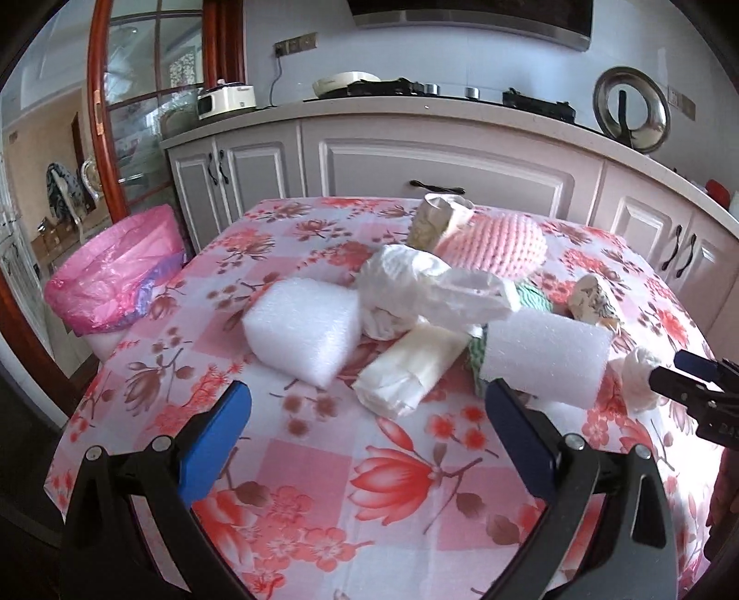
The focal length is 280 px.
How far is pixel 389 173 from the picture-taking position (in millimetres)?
631

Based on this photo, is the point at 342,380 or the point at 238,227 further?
the point at 238,227

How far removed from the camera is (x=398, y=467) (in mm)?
154

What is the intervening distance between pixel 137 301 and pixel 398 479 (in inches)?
13.01

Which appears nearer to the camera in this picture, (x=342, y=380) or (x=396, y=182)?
(x=342, y=380)

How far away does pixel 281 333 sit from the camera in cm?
18.2

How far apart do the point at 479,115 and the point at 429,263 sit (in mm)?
455

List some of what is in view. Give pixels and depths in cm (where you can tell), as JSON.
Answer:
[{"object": "folded cream wrapper", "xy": [411, 369], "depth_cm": 18.2}, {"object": "crumpled white bag", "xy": [416, 291], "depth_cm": 18.2}, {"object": "pink liner", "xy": [111, 281]}, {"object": "white foam block", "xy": [302, 337], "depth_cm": 17.9}, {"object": "floral table", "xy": [324, 466], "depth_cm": 15.5}]

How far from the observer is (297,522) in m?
0.126

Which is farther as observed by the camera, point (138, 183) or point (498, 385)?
point (138, 183)

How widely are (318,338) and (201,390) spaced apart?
0.116 meters

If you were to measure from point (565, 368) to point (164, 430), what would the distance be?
28.5 centimetres

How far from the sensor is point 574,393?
0.136 m

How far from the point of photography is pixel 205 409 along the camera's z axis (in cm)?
18.2

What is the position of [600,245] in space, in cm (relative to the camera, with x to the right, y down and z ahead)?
(42.7, -10.7, 39.1)

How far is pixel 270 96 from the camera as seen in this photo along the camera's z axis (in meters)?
1.118

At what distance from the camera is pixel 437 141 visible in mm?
533

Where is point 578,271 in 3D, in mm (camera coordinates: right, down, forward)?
(292, -46, 319)
